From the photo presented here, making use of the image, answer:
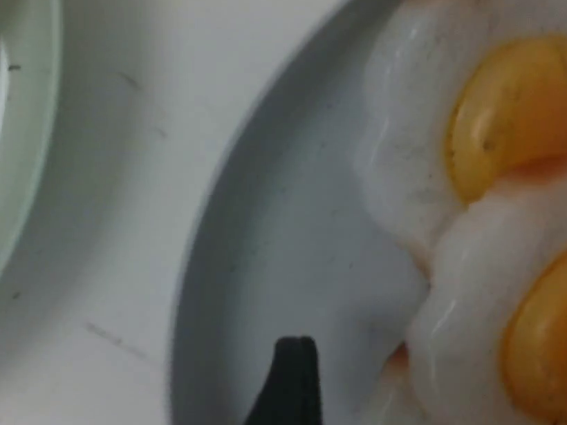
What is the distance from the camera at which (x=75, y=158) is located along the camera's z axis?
0.14 metres

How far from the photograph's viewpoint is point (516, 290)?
13.8 centimetres

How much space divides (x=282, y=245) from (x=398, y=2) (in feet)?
0.19

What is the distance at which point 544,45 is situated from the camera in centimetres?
14.2

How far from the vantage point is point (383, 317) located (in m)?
0.15

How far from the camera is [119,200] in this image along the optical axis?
0.459ft

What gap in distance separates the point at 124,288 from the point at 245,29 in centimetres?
6.5

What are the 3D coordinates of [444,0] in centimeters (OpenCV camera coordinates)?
(3.3, -4.4, 13.5)

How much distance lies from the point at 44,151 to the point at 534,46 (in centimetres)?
10.7

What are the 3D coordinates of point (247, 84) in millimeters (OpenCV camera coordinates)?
(-8, -29, 142)

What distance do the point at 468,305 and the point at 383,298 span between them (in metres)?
0.02

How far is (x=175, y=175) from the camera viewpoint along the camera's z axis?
0.465 feet

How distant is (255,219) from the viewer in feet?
0.45

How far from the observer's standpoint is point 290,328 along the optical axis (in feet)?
0.48

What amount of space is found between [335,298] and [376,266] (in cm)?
1.2

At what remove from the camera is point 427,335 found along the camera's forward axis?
13.8 cm

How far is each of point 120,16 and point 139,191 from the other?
3.8cm

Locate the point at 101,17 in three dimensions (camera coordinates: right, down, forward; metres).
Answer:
(-0.039, -0.042, 0.135)
